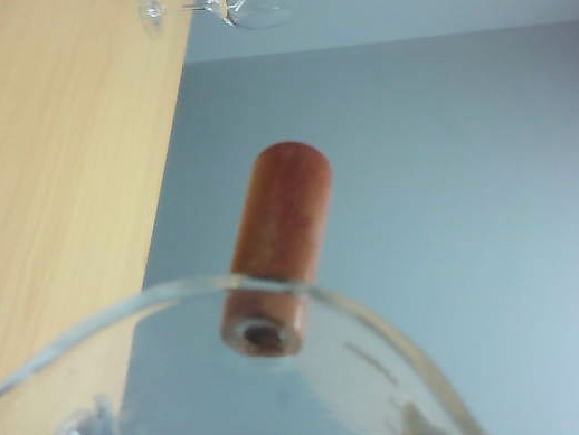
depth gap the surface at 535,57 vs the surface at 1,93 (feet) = 5.5
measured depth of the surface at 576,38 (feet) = 7.0
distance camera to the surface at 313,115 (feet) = 7.3
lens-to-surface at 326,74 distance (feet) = 7.6
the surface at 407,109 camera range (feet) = 7.0
